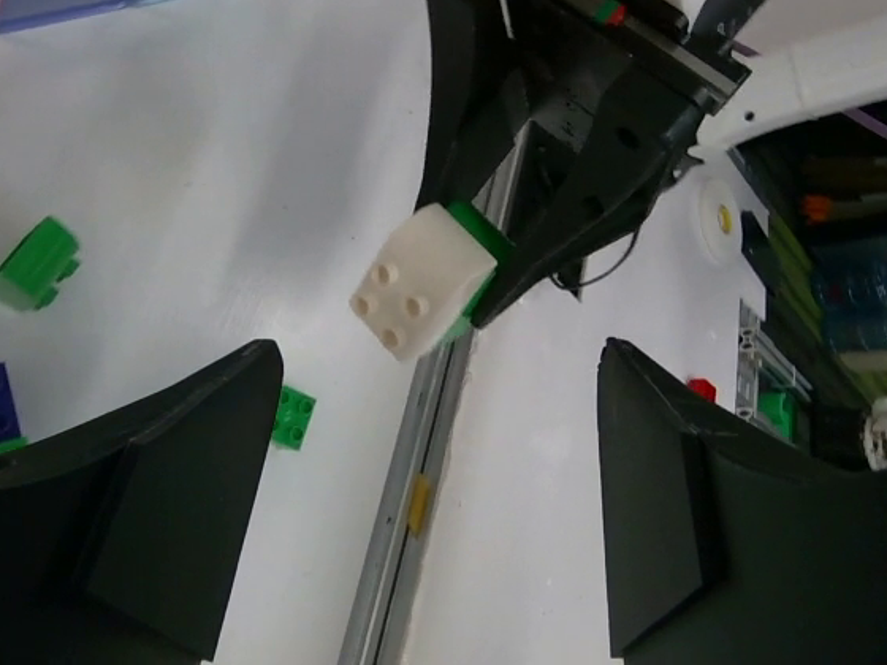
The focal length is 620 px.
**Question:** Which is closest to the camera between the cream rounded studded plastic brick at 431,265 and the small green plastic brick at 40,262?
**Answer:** It looks like the cream rounded studded plastic brick is nearer.

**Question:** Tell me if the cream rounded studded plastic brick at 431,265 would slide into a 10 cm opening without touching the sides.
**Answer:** yes

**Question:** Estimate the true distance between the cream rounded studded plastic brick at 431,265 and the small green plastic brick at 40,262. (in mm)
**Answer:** Looks like 169 mm.

